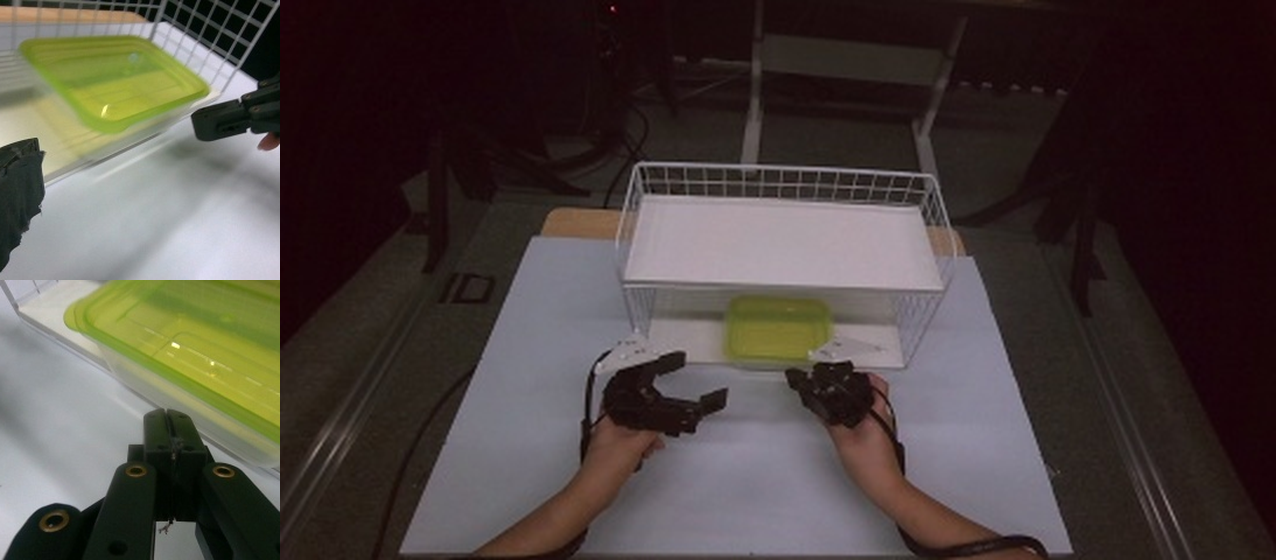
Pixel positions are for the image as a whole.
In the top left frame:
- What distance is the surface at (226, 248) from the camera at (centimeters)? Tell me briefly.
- From the viewpoint of this photo, the surface at (226, 248) is 19.9 cm away.
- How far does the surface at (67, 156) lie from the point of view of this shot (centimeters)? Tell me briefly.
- Measured from the camera, the surface at (67, 156) is 19.4 cm away.
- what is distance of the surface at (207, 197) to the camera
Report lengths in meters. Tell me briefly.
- The surface at (207, 197) sits 0.232 m from the camera.
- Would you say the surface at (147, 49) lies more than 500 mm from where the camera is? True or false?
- false
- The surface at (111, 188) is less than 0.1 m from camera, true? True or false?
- false
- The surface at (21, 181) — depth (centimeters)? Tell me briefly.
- The estimated depth of the surface at (21, 181) from the camera is 7.5 cm.
